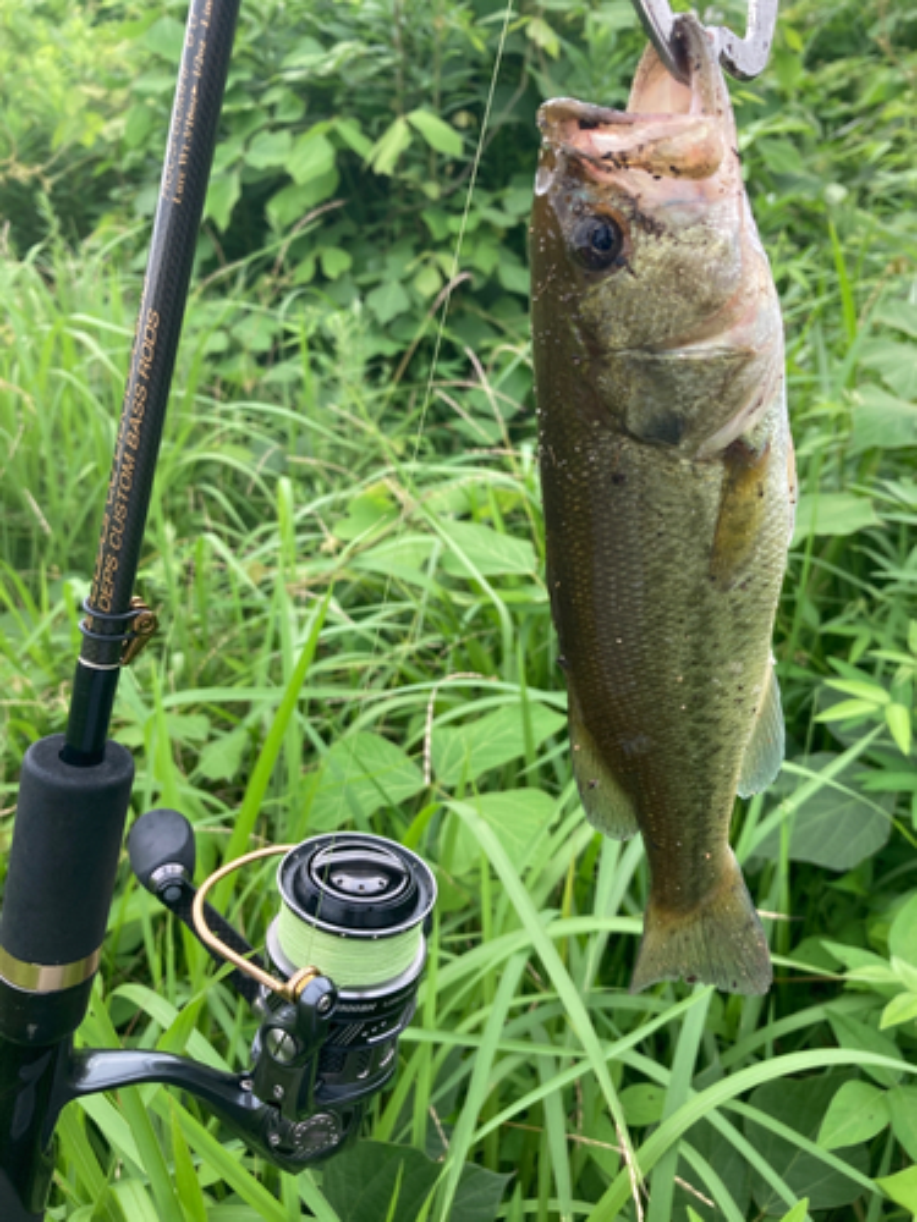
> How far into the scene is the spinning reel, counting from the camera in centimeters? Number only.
42.1
